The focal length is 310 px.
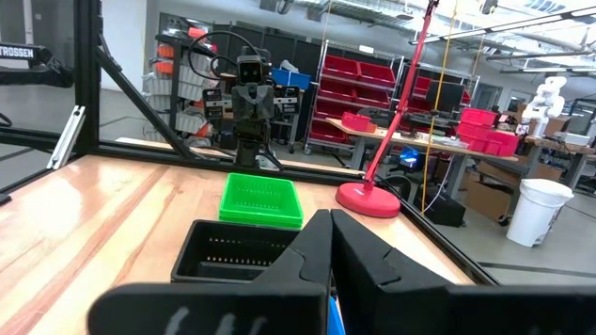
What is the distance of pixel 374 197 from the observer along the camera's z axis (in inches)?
26.64

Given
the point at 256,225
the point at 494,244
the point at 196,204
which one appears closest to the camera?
the point at 256,225

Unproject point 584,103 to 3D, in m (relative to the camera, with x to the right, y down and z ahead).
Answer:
(3.941, -0.874, 4.128)

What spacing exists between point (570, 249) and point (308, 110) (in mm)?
3227

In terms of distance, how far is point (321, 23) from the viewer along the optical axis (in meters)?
4.615

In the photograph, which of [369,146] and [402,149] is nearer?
[369,146]

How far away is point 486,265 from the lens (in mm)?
2192

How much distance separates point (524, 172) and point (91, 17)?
3.495 meters

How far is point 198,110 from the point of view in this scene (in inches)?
107.30

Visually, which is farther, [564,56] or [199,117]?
[564,56]

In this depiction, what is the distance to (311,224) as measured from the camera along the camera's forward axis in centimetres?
8.9

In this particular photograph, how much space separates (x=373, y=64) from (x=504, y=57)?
215.4cm

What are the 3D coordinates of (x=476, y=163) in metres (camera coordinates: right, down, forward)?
(2.069, -0.049, 3.500)

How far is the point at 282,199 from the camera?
0.524 metres

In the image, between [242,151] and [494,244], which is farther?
[494,244]

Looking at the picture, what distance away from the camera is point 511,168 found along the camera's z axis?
9.944ft

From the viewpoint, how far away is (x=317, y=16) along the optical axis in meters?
4.589

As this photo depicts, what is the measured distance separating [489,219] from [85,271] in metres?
3.653

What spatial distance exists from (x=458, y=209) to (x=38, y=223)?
3.022 metres

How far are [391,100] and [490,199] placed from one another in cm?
162.9

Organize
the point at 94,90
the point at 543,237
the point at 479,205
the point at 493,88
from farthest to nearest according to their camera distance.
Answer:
the point at 493,88 → the point at 479,205 → the point at 543,237 → the point at 94,90

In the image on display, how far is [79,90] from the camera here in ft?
2.084

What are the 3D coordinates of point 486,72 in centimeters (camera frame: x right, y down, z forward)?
(296.9, -148.9, 473.8)
